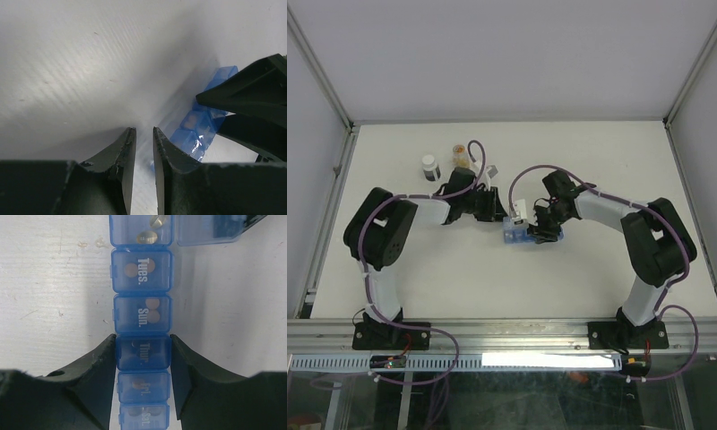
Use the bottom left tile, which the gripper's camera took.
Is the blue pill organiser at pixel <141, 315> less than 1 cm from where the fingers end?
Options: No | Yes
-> No
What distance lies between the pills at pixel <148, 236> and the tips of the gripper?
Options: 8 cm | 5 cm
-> 8 cm
